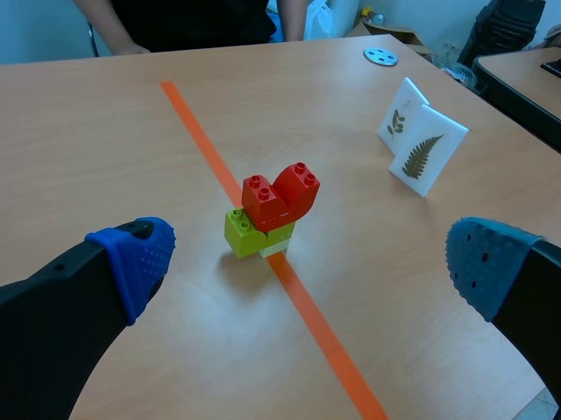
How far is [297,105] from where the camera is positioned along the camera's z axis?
55.7 cm

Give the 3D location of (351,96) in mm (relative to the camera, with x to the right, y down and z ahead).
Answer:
(119, -213, 605)

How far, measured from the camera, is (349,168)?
1.580 ft

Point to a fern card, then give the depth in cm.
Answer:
(429, 150), 44.3 cm

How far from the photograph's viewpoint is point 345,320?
33.6 cm

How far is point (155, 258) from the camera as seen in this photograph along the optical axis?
0.103 m

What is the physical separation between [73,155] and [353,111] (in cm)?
41.9

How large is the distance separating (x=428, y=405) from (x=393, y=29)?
225.3cm

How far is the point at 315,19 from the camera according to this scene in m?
1.610

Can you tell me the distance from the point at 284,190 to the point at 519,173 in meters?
0.449

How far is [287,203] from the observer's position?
1.020ft

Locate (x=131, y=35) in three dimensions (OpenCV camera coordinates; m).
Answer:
(-0.372, -0.445, 0.833)

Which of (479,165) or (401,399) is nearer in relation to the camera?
(401,399)

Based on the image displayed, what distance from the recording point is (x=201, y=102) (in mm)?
517

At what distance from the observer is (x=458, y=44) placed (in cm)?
216.0

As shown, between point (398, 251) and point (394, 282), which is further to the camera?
point (398, 251)

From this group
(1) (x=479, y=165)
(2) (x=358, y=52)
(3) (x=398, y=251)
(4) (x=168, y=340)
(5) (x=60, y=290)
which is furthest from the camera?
(2) (x=358, y=52)

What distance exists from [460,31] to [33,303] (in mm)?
2620
